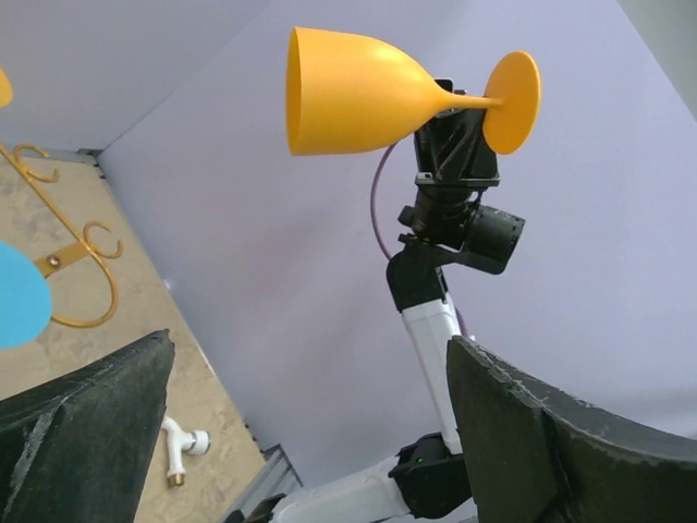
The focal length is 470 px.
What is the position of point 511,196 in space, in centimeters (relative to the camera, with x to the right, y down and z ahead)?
(27.3, -10.9, 79.5)

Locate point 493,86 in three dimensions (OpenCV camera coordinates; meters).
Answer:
(0.113, -0.136, 0.369)

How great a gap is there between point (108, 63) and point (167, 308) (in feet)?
1.484

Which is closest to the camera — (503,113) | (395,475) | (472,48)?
(503,113)

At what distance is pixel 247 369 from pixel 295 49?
30.45 inches

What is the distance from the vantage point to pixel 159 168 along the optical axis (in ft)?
3.210

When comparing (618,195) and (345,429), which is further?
(345,429)

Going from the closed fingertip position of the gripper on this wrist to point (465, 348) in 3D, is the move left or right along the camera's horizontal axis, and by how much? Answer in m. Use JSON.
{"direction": "right", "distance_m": 0.044}

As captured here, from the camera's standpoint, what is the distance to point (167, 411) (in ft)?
2.524

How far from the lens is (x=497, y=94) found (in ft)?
1.196

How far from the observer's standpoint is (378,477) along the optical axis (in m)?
0.575

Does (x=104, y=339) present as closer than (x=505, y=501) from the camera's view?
No

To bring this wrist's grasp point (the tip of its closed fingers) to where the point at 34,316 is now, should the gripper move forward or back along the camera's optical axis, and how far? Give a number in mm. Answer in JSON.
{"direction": "forward", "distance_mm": 123}

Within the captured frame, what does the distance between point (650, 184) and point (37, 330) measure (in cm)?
82.0

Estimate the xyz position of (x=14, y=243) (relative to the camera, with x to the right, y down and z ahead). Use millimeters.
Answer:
(-508, -27, 690)

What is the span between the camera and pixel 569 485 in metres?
0.073

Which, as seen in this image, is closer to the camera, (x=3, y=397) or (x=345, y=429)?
(x=3, y=397)

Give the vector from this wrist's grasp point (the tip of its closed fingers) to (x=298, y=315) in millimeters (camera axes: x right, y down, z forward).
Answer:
(-86, 81, 771)

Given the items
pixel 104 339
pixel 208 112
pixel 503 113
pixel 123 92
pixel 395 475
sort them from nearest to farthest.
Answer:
1. pixel 503 113
2. pixel 395 475
3. pixel 104 339
4. pixel 123 92
5. pixel 208 112

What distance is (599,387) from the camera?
78.4 cm

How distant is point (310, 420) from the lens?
93.2 centimetres

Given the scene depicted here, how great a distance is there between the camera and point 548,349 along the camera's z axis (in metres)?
0.800

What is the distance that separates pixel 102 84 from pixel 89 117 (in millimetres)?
93

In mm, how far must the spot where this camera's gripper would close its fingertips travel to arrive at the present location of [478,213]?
392

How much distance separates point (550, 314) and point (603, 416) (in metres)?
0.769

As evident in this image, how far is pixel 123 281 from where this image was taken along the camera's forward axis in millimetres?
846

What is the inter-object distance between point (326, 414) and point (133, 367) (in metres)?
0.855
